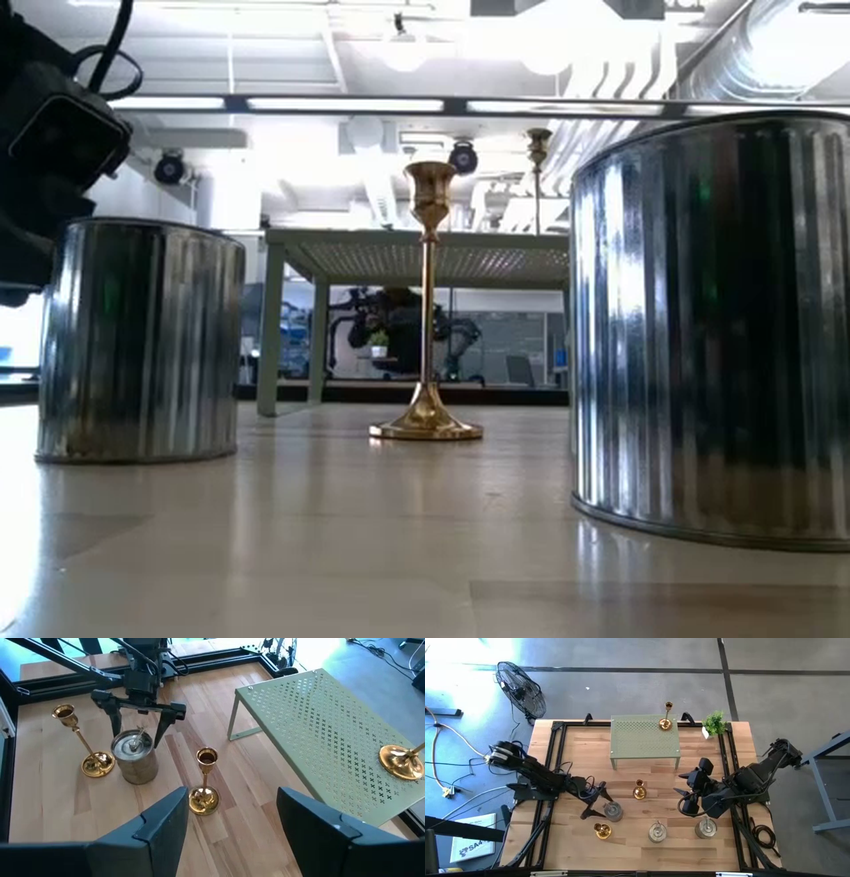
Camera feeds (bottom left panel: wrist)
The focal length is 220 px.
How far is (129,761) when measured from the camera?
0.386m

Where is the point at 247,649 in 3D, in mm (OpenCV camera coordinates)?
(107, -380, 755)

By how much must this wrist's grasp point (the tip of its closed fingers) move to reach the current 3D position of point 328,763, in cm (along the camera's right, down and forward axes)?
(16.5, -0.8, 22.8)

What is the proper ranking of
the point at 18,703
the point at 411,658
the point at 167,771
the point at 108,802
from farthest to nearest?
the point at 411,658, the point at 18,703, the point at 167,771, the point at 108,802

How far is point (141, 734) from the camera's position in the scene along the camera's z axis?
413 mm

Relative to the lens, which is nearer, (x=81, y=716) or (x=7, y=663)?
(x=81, y=716)

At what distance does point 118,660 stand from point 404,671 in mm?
3071

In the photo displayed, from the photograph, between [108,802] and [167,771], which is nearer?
[108,802]

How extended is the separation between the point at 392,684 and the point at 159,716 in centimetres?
271.1

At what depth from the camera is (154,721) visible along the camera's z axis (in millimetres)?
555

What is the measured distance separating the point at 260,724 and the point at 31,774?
1.562 feet

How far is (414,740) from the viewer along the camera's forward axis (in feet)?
5.911

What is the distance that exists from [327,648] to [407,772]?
2.824 metres

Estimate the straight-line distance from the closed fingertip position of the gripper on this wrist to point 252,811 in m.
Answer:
0.351

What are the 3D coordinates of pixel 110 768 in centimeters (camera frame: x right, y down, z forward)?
(-23.0, 2.4, 46.1)

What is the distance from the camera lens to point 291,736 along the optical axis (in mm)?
363

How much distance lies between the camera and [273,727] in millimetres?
371

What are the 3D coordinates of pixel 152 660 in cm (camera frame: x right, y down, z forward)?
(-12.8, -19.2, 42.7)

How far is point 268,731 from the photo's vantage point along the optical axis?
0.368 m

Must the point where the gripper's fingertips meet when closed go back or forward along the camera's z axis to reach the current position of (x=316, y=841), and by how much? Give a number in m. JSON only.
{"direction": "back", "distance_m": 0.037}

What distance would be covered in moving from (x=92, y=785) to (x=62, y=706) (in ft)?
0.559

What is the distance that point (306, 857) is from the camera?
0.079 m

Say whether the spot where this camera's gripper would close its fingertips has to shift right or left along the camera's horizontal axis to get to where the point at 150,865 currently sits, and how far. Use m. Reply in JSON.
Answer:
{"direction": "left", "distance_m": 0.029}

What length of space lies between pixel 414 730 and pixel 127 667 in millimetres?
2357

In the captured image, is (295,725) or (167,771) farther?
(167,771)

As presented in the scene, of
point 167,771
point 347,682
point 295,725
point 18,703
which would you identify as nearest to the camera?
point 295,725

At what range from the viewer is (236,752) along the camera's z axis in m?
0.523
